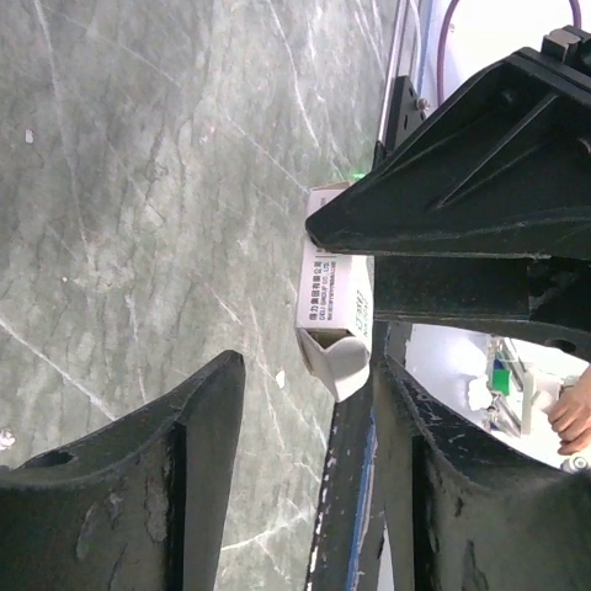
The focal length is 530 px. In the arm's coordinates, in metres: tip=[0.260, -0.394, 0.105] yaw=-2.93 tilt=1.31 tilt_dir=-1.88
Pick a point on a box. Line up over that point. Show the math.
Box: at (335, 292)
Going straight down, the gripper lands at: (88, 357)
Offset right in the picture ≈ 0.005 m
Offset up in the picture ≈ 0.019 m
Picture right, in the arm's axes = (cos(yaw), sin(yaw)) = (cos(-2.93), sin(-2.93)) = (-0.978, -0.210)
Picture up, in the arm's axes = (-sin(yaw), cos(yaw)) = (0.210, -0.978)
Move = offset right × picture right + offset up × picture up = 0.005 × (-0.978, -0.210) + 0.019 × (0.210, -0.978) = (-0.001, -0.020) m
Goal = tip + move = (0.260, -0.394) + (-0.001, -0.020) = (0.259, -0.414) m
Length of the move = √((-0.001)² + (-0.020)²) = 0.02002 m
Lined up before moving (within 0.02 m)? 0.02002 ≥ 0.02, so no
